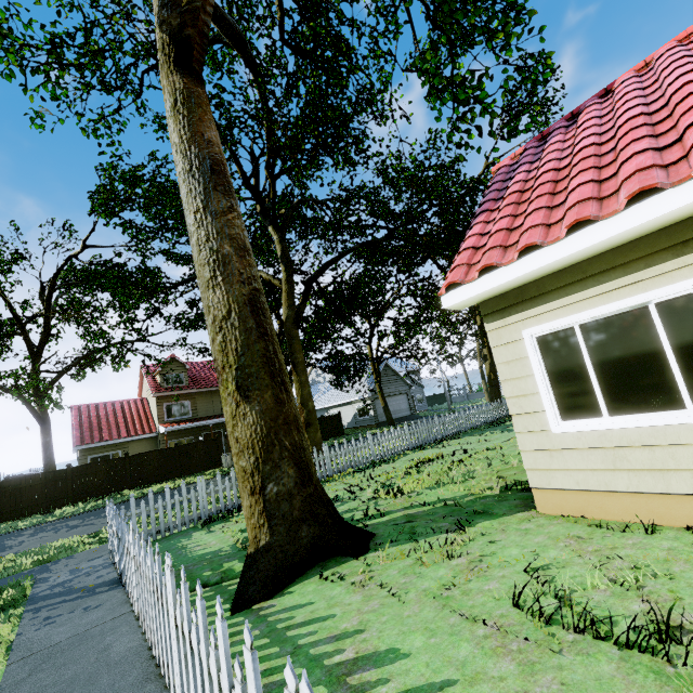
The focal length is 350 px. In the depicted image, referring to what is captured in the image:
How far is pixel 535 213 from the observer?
15.1 ft

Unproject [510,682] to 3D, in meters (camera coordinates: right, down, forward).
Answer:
(1.07, 2.18, 2.25)

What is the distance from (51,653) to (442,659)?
4413mm

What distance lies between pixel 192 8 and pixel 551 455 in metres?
9.98

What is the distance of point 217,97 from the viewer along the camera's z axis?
14656mm

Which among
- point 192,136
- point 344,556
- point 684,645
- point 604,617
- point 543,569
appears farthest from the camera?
point 192,136

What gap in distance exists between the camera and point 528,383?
4.74m

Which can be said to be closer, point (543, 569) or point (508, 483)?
point (543, 569)

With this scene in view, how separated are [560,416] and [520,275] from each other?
6.23 ft

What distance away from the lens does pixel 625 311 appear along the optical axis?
3.92 metres

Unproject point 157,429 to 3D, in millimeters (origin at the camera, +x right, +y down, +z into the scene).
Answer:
(-15005, 6578, 27516)

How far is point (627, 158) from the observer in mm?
3895

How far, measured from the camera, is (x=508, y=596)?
3.11 m

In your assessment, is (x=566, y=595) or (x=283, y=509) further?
(x=283, y=509)

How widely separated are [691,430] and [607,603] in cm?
201

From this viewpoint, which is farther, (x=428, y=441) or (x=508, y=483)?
(x=428, y=441)

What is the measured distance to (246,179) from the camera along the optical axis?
1731 centimetres

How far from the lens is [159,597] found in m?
3.11

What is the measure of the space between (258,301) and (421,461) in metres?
7.33

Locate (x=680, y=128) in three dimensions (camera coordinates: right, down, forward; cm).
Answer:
(353, -230, 366)

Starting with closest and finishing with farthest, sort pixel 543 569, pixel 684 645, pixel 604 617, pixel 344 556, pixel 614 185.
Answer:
pixel 684 645 → pixel 604 617 → pixel 543 569 → pixel 614 185 → pixel 344 556

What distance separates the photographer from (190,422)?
2686 centimetres

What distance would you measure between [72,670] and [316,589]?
252cm
